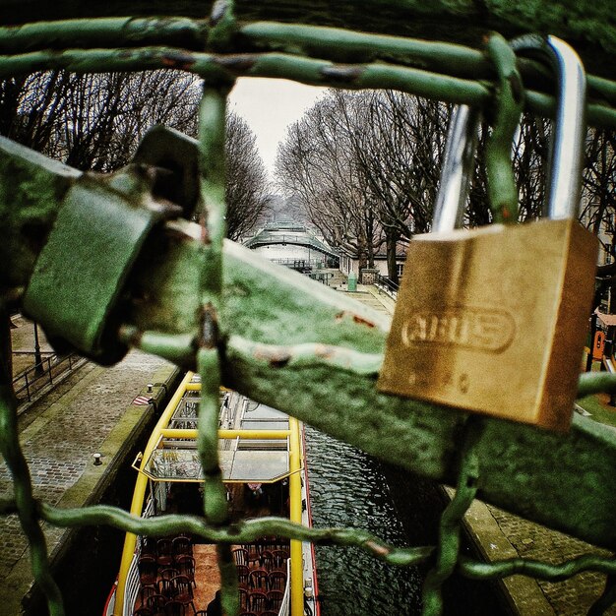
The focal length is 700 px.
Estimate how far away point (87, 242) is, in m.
0.144
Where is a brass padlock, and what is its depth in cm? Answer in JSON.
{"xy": [499, 291], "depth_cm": 13.4}
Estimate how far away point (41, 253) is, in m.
0.145
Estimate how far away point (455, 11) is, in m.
0.142
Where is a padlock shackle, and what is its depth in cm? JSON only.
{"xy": [563, 123], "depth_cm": 13.8}
